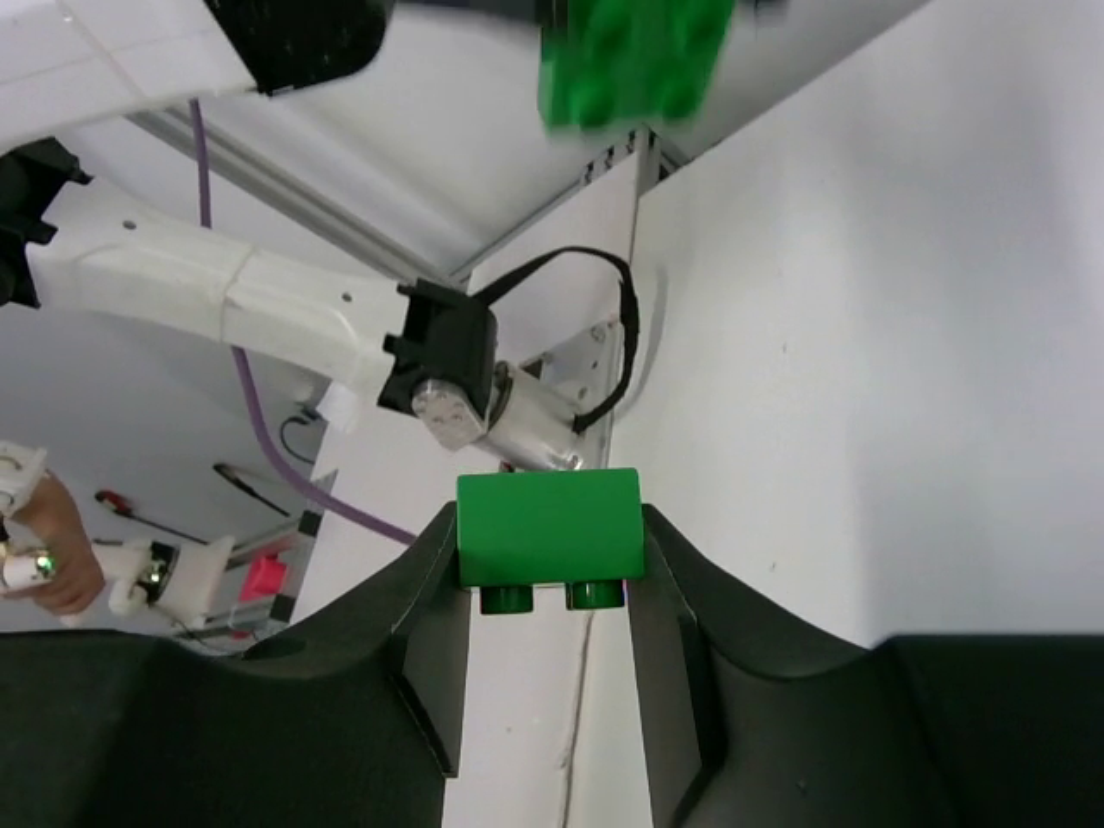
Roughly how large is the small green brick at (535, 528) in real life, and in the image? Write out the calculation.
Actual size ≈ 3.3 cm
Endpoints: (457, 532), (641, 524)
Size in pixels = √((641 - 457)² + (532 - 524)²) = 184 px
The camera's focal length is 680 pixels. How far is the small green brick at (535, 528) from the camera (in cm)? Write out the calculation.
Depth = focal length · actual size / size in pixels = 680 · 3.3 / 184 = 12.2 cm
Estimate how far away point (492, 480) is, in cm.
12.0
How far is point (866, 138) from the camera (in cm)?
43.1
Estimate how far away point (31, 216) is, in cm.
34.9
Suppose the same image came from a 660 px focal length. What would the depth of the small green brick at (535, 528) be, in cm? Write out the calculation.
Depth = focal length · actual size / size in pixels = 660 · 3.3 / 184 = 11.8 cm
